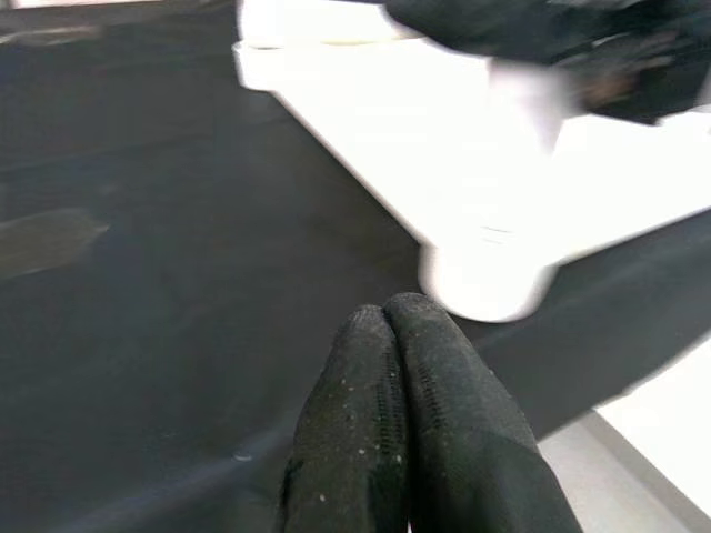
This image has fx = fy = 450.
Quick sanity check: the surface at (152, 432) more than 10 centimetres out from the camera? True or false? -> true
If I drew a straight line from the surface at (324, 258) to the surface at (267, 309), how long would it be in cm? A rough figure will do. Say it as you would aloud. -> five centimetres
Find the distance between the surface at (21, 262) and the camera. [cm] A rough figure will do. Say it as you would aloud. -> twenty-five centimetres
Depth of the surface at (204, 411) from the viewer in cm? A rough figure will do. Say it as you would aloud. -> nineteen centimetres
